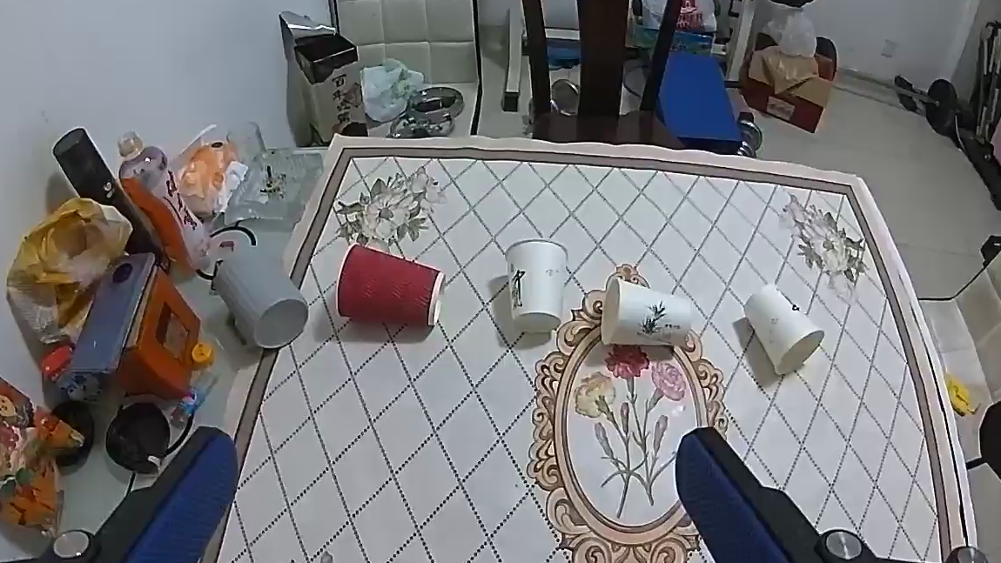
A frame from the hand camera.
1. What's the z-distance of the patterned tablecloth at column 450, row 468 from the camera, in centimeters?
The patterned tablecloth at column 450, row 468 sits about 51.4 cm away.
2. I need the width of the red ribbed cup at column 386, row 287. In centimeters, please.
That'd be about 7.8 cm.
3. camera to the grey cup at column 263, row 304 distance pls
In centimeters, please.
Approximately 56.7 cm.
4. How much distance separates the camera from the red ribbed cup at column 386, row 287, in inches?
Estimated at 22.8 in.
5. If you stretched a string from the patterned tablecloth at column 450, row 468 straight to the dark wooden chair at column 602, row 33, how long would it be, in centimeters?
Best guess: 113.8 cm.
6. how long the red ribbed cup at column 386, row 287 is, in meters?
Around 0.111 m, longest side.
